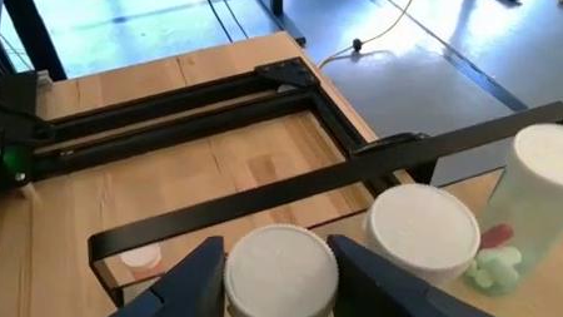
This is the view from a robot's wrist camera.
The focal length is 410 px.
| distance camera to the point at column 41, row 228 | 35.4 cm |
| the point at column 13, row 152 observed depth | 38.0 cm |
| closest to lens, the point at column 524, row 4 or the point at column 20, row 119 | the point at column 20, row 119 |
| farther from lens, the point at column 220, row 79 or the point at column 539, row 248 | the point at column 220, row 79 |
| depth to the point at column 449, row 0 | 269.4 cm |
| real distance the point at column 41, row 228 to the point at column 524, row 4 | 299.2 cm |
